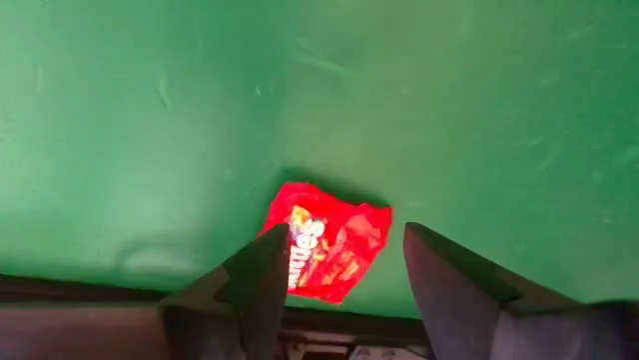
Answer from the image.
**i need the depth for the dark edge rail at (100, 290)**
~18.3 centimeters

**More than 13 centimeters between the camera and the red candy packet at (329, 245)?**
Yep

**I want to know how far the red candy packet at (329, 245) is from the dark edge rail at (100, 290).**
~13.4 centimeters

**How far is the spot at (227, 23) from me, looking through this camera?**
~12.2 centimeters

